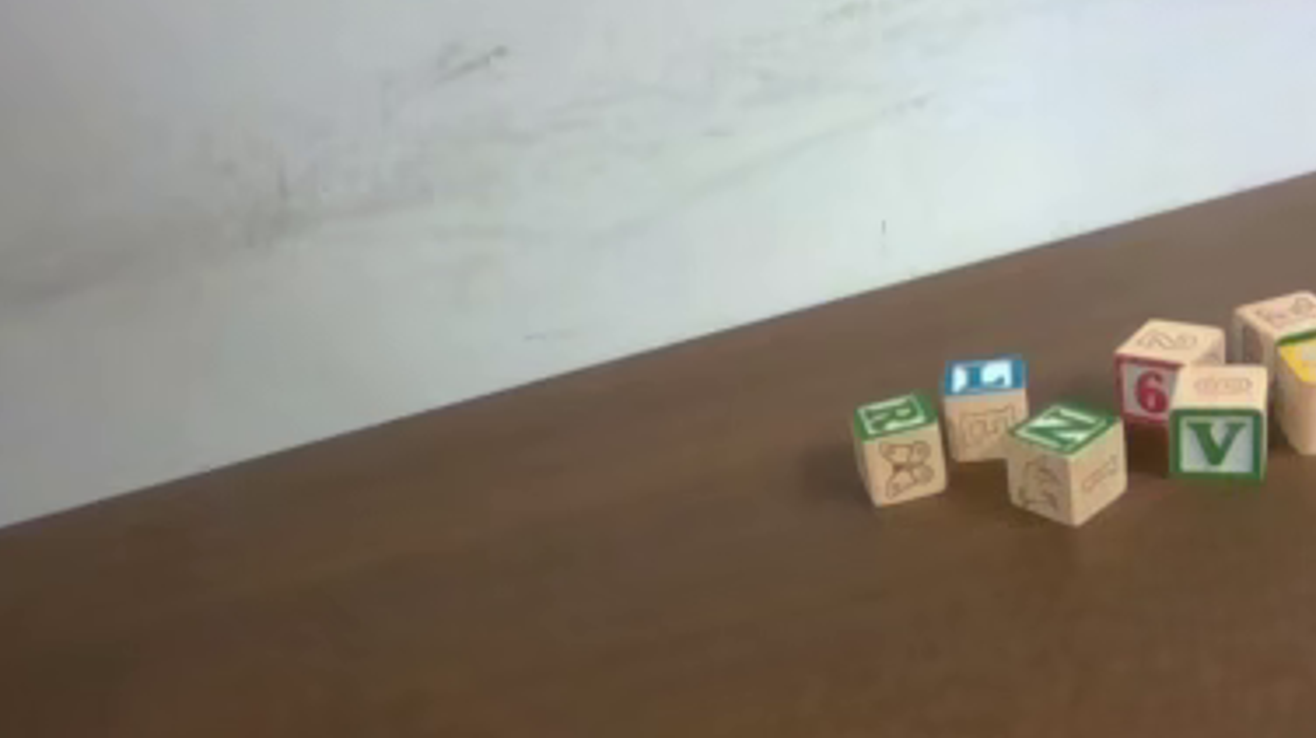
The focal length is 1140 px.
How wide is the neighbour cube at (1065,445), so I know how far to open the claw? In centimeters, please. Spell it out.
four centimetres

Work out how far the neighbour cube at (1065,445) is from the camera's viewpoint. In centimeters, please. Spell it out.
thirty-nine centimetres

